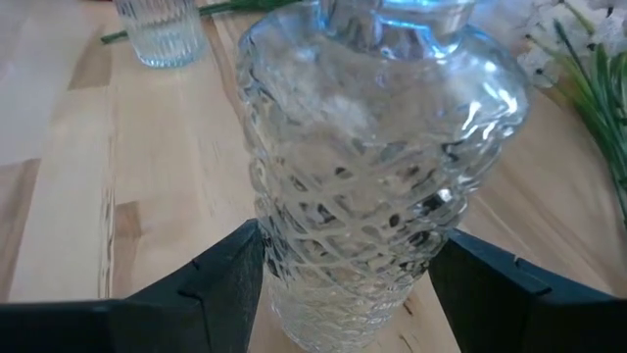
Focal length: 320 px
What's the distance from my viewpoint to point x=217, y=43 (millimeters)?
290mm
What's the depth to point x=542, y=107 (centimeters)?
23.5cm
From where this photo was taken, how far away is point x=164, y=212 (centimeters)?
17.5cm
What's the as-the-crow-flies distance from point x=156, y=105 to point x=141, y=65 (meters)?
0.062m
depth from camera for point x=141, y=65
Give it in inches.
10.5in
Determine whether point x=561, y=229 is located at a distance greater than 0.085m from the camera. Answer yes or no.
yes
